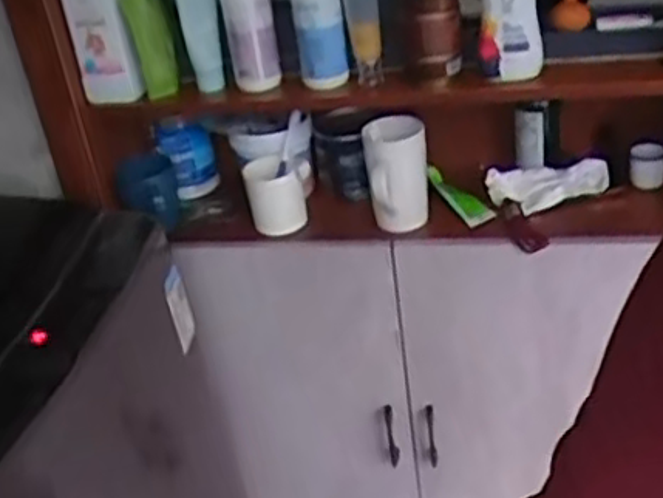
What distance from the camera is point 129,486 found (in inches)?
58.24

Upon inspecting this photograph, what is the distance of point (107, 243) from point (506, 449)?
68.0 centimetres

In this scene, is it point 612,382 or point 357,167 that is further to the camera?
point 357,167

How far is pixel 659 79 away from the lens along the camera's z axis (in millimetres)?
1122

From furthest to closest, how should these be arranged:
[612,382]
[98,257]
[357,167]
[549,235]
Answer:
1. [357,167]
2. [549,235]
3. [98,257]
4. [612,382]

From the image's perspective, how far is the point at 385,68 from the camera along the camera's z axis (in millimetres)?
1247

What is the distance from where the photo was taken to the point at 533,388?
4.229ft

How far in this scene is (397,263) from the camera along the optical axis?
1249mm

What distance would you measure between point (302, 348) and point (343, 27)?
45.6 cm

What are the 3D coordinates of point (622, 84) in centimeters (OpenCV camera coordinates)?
(37.7, -21.3, 114.9)

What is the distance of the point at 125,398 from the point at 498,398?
0.561 meters

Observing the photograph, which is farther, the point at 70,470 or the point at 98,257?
the point at 70,470

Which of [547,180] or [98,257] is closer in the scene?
[98,257]

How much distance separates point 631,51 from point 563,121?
18.1cm

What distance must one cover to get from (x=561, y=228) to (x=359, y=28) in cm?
39.8

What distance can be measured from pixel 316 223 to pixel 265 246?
13.3 centimetres

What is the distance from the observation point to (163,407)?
1439mm

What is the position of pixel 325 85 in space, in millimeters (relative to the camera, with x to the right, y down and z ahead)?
(-8, -224, 1225)

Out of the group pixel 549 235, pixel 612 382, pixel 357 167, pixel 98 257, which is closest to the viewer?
pixel 612 382

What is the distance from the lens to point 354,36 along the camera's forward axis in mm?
1218

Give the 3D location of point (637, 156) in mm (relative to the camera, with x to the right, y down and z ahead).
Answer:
(452, -136, 1312)

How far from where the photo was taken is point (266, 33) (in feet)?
4.082

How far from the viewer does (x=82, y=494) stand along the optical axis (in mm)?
1439
